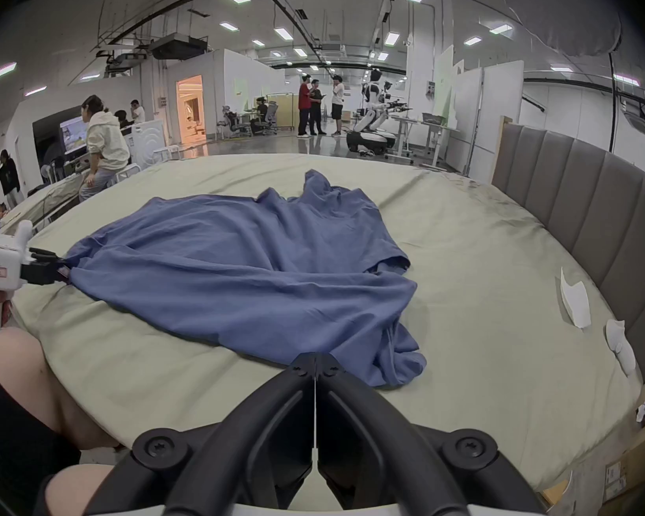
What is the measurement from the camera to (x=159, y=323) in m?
0.203

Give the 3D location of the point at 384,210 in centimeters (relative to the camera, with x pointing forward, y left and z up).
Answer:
(48.0, -13.7, 10.5)

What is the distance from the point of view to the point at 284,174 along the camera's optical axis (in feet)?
2.296

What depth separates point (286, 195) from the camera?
1.729ft

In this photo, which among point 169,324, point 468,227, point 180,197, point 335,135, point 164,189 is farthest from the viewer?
point 335,135

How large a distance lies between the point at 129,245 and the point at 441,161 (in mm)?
4590

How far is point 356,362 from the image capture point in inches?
7.03

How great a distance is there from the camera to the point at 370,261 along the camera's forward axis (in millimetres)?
314

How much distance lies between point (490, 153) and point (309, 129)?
16.091ft

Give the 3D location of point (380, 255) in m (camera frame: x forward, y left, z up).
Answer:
(0.319, -0.084, 0.003)

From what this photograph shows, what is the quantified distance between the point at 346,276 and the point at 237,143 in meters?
5.933

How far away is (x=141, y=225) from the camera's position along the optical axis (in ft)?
1.229

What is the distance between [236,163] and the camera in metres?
0.870

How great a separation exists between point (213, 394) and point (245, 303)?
10.0 cm

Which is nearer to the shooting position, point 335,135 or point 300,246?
point 300,246

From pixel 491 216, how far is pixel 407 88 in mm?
5969

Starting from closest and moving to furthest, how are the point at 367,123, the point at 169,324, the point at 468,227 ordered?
1. the point at 169,324
2. the point at 468,227
3. the point at 367,123

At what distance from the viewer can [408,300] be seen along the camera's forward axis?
0.760 ft

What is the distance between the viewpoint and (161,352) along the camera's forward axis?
17.9 centimetres

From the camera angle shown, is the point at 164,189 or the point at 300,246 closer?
the point at 300,246

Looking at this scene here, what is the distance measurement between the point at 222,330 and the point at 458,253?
15.15 inches

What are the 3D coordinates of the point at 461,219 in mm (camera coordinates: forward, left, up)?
(483, -343, 97)
